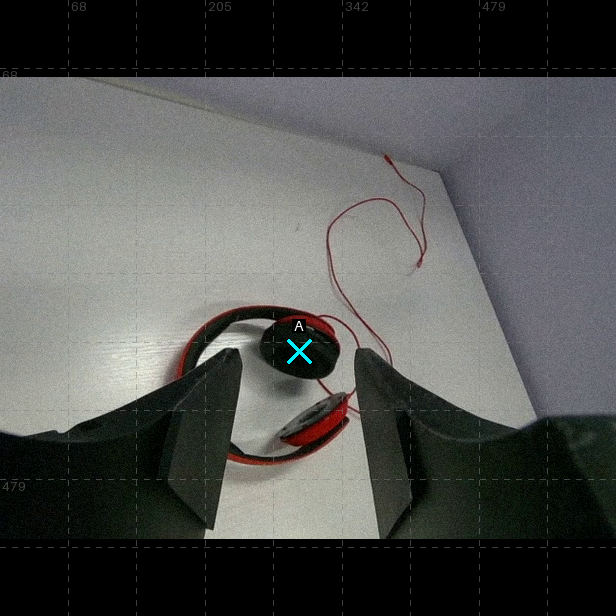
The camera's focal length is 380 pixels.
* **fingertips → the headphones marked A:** 11.2 in
